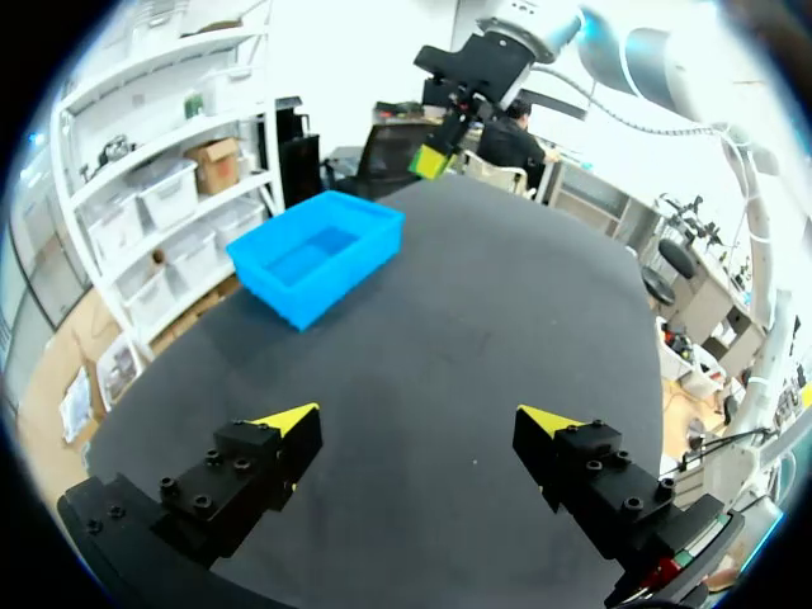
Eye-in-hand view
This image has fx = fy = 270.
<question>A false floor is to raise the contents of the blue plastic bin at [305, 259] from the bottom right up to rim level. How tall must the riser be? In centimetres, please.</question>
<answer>6.8</answer>
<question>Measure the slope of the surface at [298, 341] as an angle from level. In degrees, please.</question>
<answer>0</answer>
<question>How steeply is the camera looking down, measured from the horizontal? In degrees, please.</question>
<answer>45</answer>
